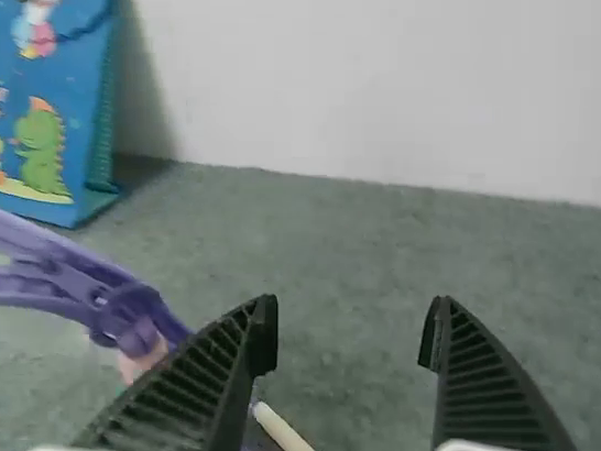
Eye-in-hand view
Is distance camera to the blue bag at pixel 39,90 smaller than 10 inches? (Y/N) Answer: N
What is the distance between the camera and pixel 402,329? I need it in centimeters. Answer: 36.2 centimeters
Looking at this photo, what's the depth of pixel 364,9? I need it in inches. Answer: 16.5 inches
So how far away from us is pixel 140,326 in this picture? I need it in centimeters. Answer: 16.7 centimeters
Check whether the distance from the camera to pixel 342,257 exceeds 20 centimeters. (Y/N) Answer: Y
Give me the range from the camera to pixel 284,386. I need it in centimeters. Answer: 34.0 centimeters
